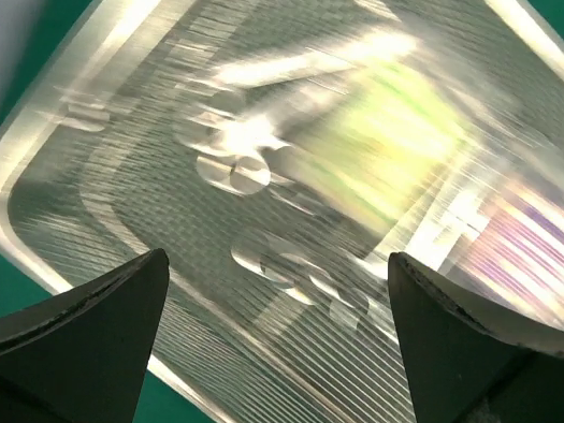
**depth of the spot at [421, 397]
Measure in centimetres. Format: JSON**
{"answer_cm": 11.1}

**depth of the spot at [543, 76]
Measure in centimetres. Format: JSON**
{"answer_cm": 25.6}

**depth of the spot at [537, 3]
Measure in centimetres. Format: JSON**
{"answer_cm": 25.2}

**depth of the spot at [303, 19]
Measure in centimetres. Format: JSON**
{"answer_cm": 25.1}

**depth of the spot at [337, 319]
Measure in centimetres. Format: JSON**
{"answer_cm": 28.2}

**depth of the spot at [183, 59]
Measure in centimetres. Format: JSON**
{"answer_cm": 25.5}

